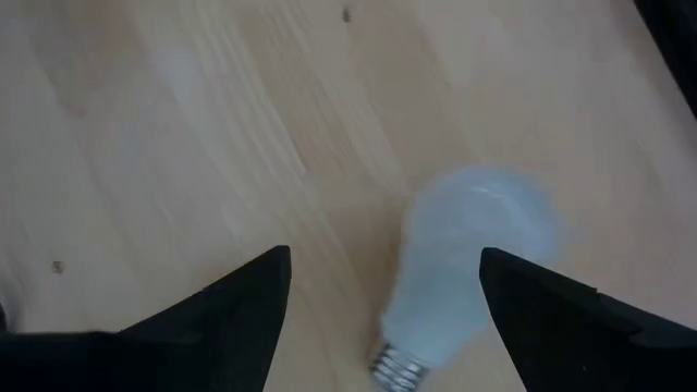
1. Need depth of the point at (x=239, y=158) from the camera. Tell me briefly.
The point at (x=239, y=158) is at a depth of 6.3in.
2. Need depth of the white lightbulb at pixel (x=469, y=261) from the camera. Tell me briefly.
The white lightbulb at pixel (x=469, y=261) is at a depth of 5.7in.
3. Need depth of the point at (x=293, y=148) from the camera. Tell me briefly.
The point at (x=293, y=148) is at a depth of 6.4in.
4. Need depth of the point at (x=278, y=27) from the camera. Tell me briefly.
The point at (x=278, y=27) is at a depth of 6.7in.
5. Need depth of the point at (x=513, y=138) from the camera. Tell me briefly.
The point at (x=513, y=138) is at a depth of 6.9in.
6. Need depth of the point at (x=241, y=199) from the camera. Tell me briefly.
The point at (x=241, y=199) is at a depth of 6.2in.
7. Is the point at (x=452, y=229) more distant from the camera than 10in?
no
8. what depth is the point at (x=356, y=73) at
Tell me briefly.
The distance between the lens and the point at (x=356, y=73) is 6.7in.
